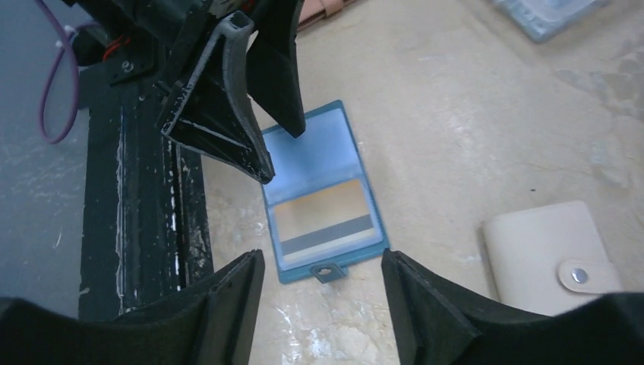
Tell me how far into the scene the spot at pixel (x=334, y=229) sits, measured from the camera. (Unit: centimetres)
About 29.6 centimetres from the camera.

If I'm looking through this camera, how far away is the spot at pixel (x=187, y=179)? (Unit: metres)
Looks like 0.362 metres.

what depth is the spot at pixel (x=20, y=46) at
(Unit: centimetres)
The depth is 50.3 centimetres.

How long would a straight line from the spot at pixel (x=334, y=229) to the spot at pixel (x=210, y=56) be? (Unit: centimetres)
About 17.3 centimetres apart.

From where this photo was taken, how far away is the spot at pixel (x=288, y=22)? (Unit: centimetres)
Depth: 24.2 centimetres.

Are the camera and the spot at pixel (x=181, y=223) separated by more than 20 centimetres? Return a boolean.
True

